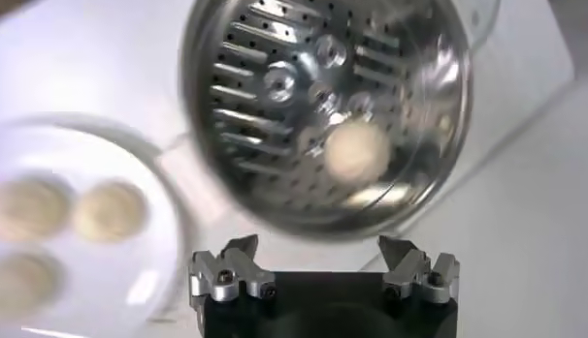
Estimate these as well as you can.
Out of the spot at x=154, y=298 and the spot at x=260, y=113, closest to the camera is the spot at x=260, y=113.
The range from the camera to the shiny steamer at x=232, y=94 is 34cm.
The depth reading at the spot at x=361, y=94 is 37cm.
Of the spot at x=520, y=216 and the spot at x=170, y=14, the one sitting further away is the spot at x=520, y=216.
